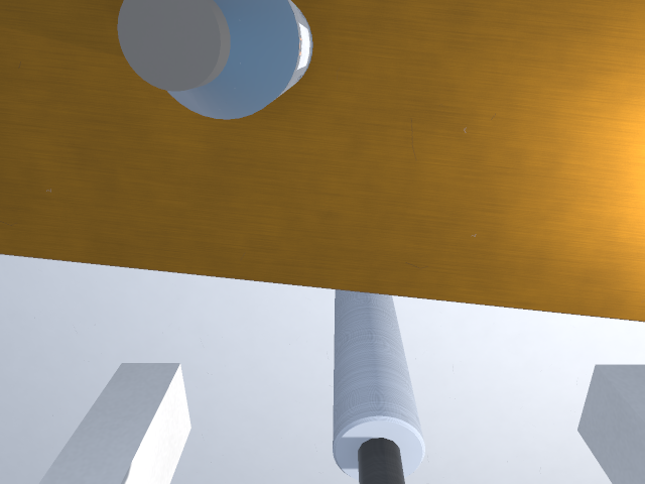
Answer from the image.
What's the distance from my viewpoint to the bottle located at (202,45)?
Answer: roughly 12.9cm
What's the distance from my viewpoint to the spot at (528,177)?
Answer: roughly 33.9cm
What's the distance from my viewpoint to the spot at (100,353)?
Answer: roughly 127.9cm
